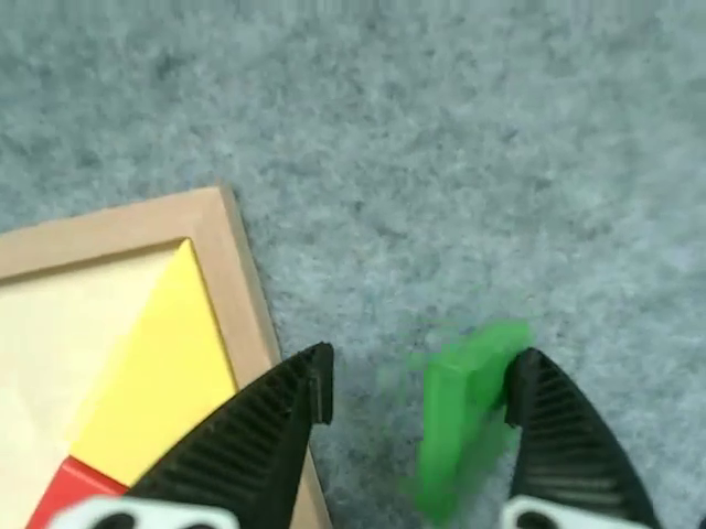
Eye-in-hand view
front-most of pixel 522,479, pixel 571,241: pixel 522,479
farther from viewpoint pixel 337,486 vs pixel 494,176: pixel 337,486
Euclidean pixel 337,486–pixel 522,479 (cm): 7.4
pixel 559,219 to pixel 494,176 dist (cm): 1.8
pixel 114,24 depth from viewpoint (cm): 11.2
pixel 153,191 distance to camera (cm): 12.1
